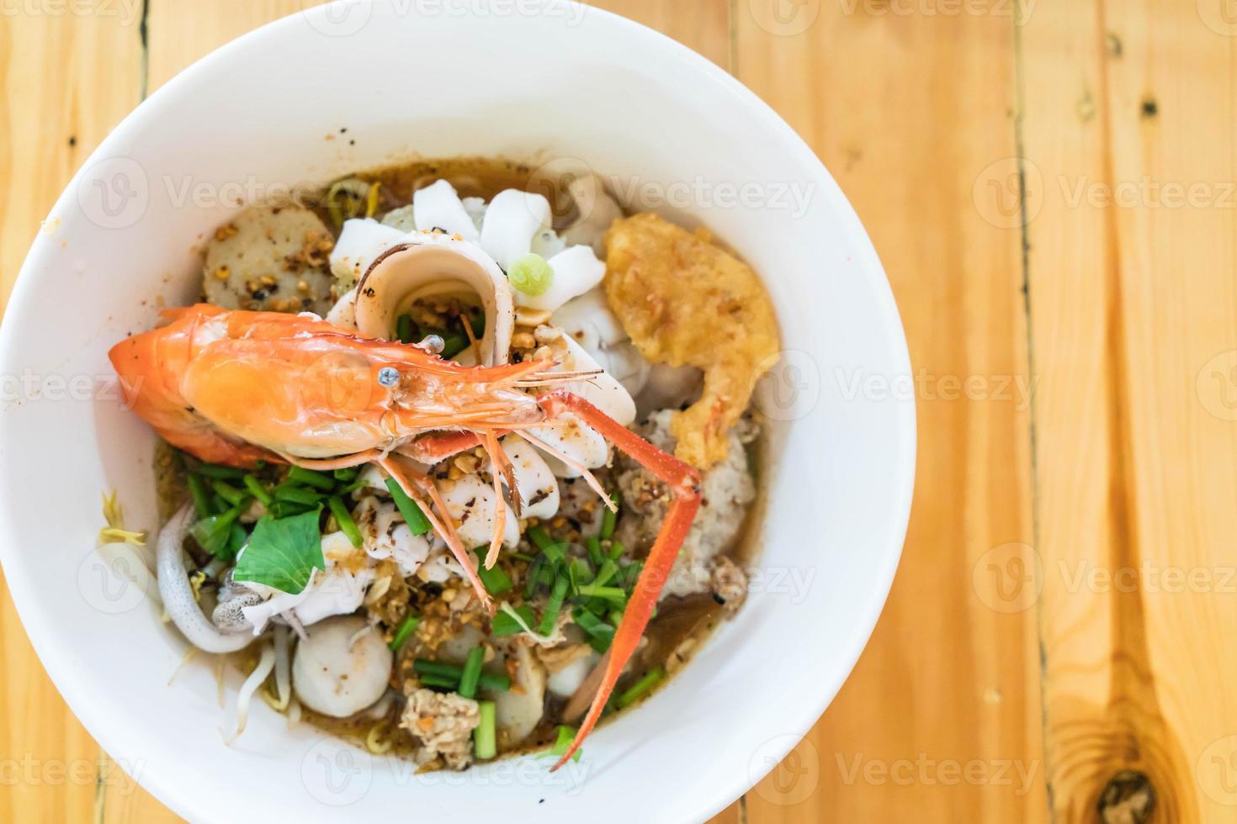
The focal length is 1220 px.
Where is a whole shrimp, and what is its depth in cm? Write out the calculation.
Pixel: (376, 423)
Endpoints: (129, 339), (683, 536)
Apparent size = √((683 - 129)² + (536 - 339)²) = 588 px
Real size ≈ 11.9 cm
Distance from the camera = focal length · real size / apparent size = 1220 · 11.9 / 588 = 24.7 cm
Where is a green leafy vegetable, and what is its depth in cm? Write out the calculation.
Pixel: (282, 552)
Endpoints: (236, 579), (317, 530)
Apparent size = √((317 - 236)² + (579 - 530)²) = 95 px
Real size ≈ 1.9 cm
Distance from the camera = focal length · real size / apparent size = 1220 · 1.9 / 95 = 24.4 cm
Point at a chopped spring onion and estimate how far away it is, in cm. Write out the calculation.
Pixel: (459, 673)
Endpoints: (412, 662), (510, 686)
Apparent size = √((510 - 412)² + (686 - 662)²) = 101 px
Real size ≈ 2.2 cm
Distance from the camera = focal length · real size / apparent size = 1220 · 2.2 / 101 = 26.6 cm
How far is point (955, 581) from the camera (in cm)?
28.7
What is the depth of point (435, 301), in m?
0.271
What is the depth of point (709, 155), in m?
0.255
